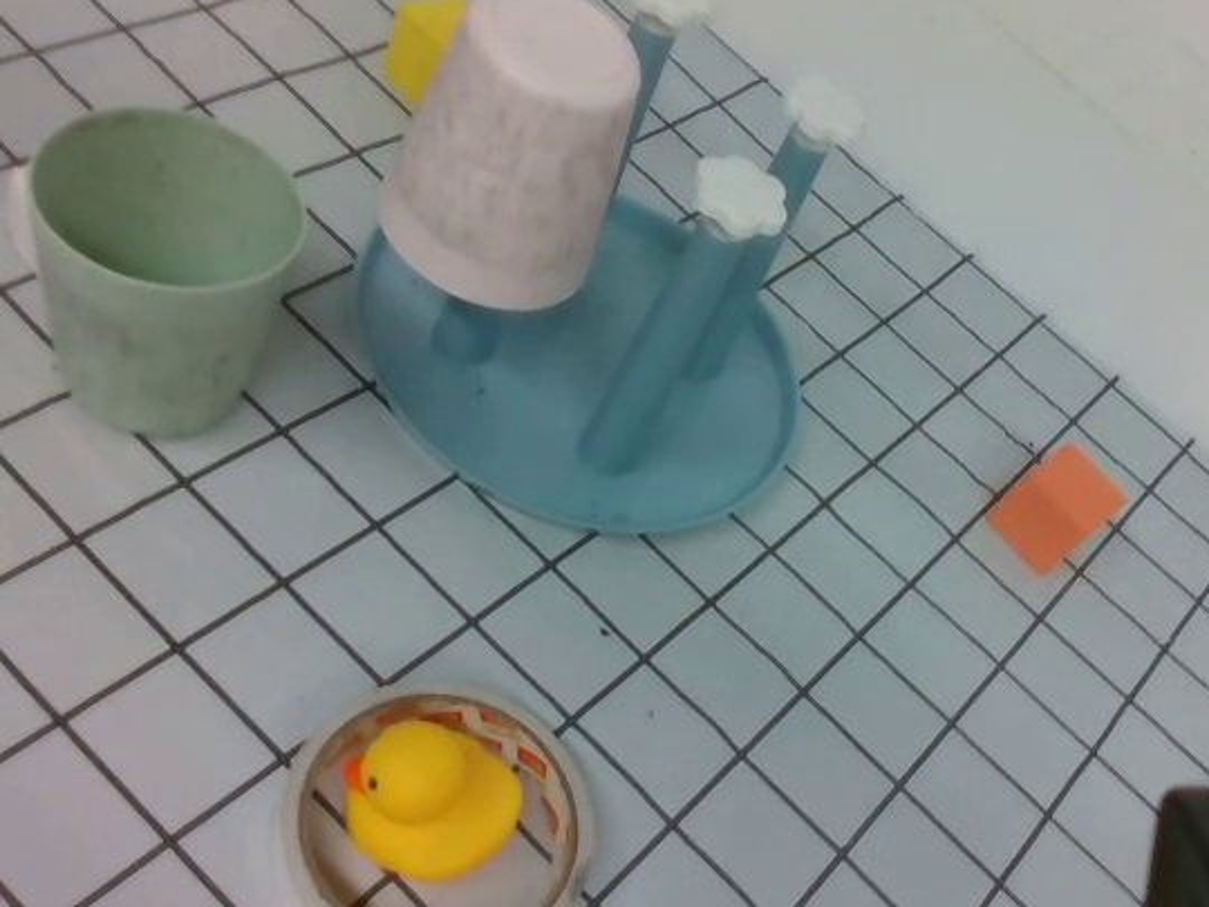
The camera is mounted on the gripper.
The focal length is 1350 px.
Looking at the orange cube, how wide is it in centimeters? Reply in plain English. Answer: The orange cube: about 4.8 cm.
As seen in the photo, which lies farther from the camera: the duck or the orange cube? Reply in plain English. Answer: The orange cube is further.
